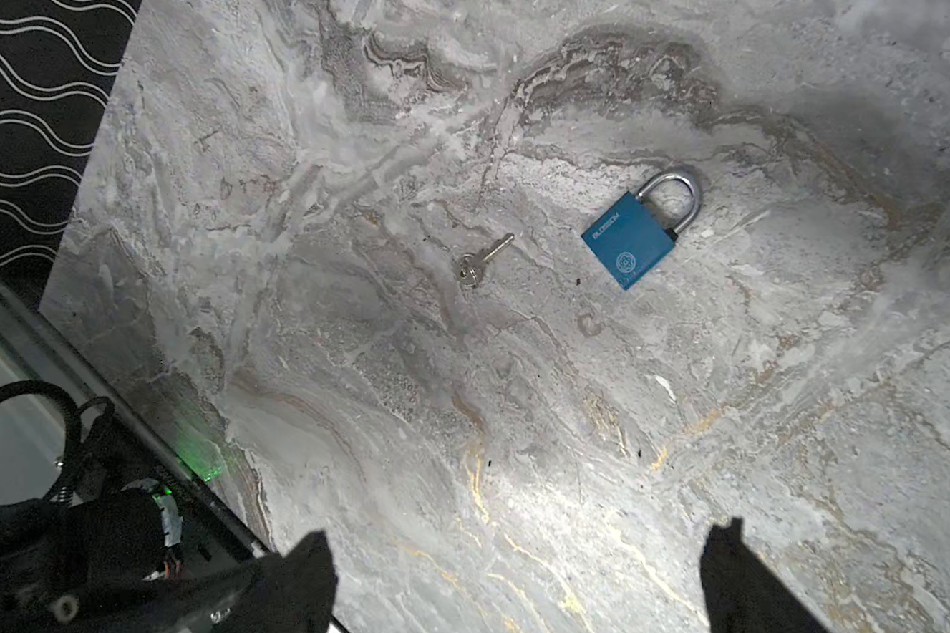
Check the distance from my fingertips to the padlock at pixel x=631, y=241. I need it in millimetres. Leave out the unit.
183
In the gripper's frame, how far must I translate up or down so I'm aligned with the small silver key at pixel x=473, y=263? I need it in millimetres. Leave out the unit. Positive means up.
-34
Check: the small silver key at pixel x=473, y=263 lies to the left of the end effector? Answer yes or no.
Yes.
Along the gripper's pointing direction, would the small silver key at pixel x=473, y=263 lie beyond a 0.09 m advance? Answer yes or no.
Yes.
